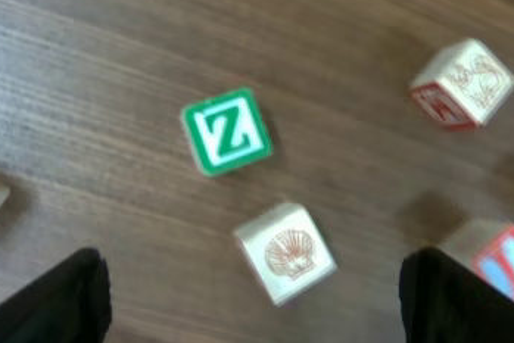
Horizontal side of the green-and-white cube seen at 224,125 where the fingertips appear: right
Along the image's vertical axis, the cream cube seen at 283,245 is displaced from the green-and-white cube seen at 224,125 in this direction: down.
